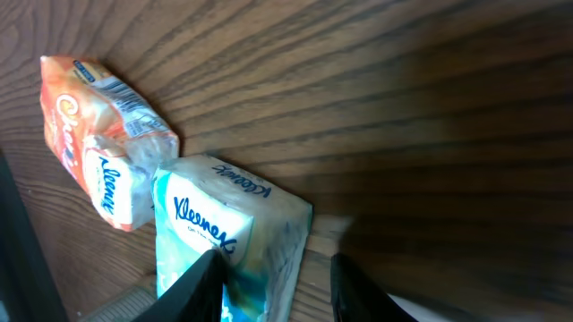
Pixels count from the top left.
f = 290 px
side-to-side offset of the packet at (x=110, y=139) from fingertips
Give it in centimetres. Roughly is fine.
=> Left by 7 cm.
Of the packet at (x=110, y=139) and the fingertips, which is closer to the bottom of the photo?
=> The fingertips.
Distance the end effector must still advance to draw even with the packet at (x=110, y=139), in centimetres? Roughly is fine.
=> About 3 cm.
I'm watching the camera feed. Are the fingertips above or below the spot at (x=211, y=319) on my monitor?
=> Above.
